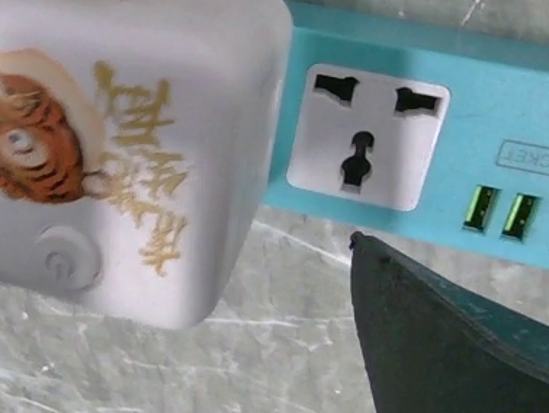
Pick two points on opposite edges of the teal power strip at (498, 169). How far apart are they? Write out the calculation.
Physical span: about 5.4 cm
Opposite edges: (484, 254), (520, 42)
Apparent span = sqrt((520 - 484)^2 + (254 - 42)^2) = 215 px
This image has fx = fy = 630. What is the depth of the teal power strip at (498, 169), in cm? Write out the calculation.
Depth = focal length * physical span / apparent span = 630 * 5.4 / 215 = 15.8 cm
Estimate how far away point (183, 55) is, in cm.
9.5
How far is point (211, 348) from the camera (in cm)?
23.4
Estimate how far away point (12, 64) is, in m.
0.102
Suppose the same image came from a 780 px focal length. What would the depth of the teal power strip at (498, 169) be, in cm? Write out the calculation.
Depth = focal length * physical span / apparent span = 780 * 5.4 / 215 = 19.6 cm
